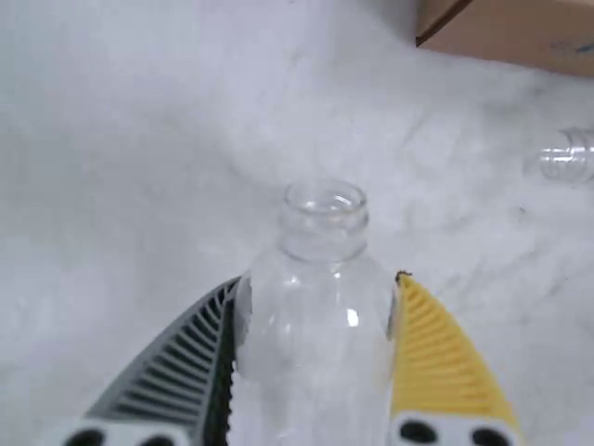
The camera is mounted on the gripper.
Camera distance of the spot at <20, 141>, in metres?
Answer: 0.161 metres.
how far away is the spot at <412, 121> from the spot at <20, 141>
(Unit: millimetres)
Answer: 155 millimetres.
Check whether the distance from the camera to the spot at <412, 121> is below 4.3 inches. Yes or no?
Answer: No.
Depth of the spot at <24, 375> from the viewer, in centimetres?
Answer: 16.5 centimetres.
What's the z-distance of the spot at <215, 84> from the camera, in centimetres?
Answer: 16.6 centimetres.
